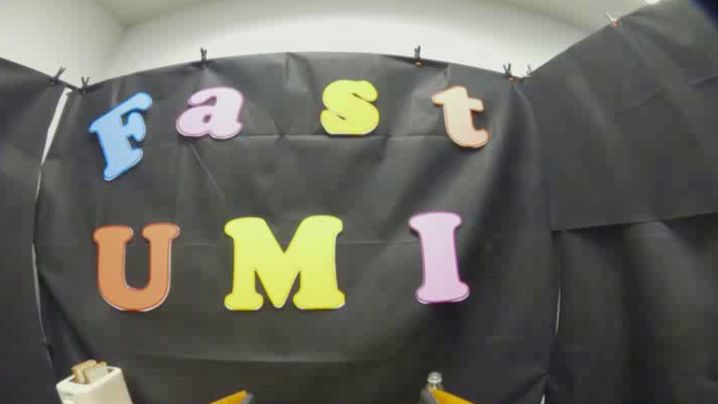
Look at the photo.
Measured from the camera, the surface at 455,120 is 117 centimeters away.
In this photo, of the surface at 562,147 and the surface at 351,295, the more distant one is the surface at 562,147.
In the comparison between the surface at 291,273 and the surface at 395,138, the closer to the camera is the surface at 291,273.
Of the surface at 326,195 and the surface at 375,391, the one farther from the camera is the surface at 326,195.
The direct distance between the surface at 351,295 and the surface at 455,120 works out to 81 centimeters.
